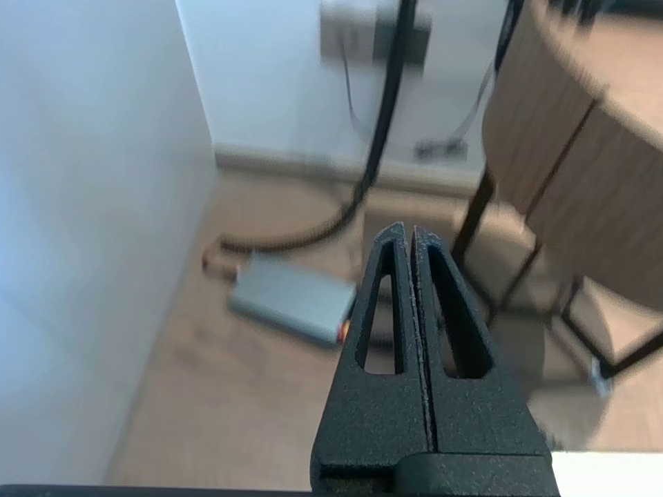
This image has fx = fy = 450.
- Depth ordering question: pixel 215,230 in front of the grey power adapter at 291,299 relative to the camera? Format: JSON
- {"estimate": false}
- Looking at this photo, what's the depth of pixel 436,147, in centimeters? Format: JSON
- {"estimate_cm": 86.6}
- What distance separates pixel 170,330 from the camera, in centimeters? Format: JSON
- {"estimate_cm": 80.1}
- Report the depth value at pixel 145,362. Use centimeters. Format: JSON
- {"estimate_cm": 76.0}
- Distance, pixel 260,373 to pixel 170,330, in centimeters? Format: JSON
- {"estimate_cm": 17.7}
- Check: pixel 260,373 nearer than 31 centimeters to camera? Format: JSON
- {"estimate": false}
